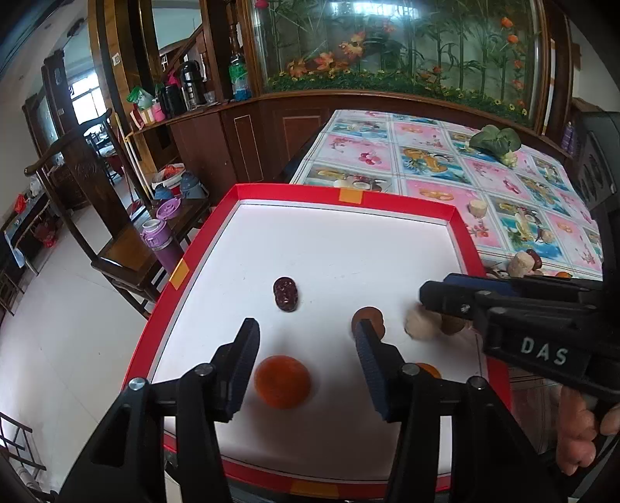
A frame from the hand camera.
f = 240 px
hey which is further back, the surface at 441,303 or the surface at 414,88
the surface at 414,88
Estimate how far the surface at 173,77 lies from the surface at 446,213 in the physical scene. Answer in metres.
1.931 m
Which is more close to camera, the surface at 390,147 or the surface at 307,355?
the surface at 307,355
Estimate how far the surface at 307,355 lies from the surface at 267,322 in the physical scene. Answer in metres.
0.039 m
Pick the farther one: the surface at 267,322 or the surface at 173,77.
the surface at 173,77
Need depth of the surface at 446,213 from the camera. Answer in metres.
0.234 m
